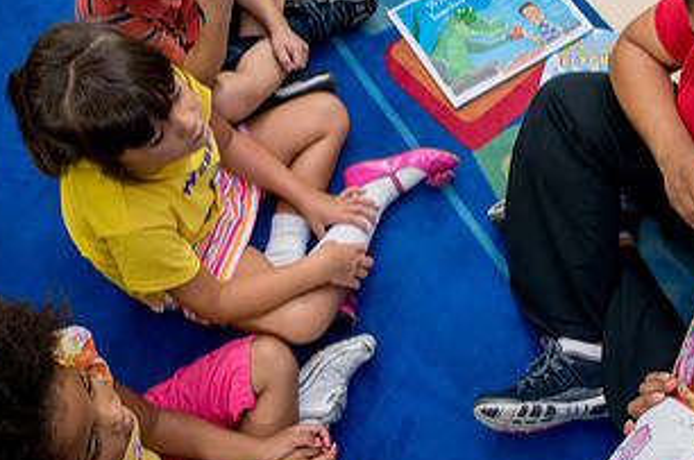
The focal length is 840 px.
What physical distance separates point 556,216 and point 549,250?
0.07 metres

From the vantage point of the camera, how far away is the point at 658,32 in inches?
53.3

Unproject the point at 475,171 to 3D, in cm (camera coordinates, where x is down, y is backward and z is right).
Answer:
(-13, -189, 29)

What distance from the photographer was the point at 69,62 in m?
1.35

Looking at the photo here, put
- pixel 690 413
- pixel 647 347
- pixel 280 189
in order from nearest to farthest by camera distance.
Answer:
pixel 690 413
pixel 647 347
pixel 280 189

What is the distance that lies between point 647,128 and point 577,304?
401mm

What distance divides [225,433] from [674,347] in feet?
2.65

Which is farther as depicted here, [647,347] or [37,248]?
[37,248]

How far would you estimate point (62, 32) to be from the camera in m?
1.36

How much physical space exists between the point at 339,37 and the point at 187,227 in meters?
0.75

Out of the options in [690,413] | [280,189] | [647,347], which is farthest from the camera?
[280,189]

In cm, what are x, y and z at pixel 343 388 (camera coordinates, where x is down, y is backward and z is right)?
(31, -171, 0)

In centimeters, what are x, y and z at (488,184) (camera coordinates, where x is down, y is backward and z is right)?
(-10, -188, 32)

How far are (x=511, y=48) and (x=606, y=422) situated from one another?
0.88m

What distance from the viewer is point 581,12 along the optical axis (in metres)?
1.99

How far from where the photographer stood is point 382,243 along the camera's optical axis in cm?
187

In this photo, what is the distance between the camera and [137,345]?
1.90 m

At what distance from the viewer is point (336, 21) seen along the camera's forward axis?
6.59 feet

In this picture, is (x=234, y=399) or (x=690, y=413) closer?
(x=690, y=413)

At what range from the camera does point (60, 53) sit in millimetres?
1352

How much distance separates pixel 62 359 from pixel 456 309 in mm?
790

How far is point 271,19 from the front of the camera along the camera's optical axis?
1.90 meters

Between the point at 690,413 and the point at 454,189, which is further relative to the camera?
the point at 454,189
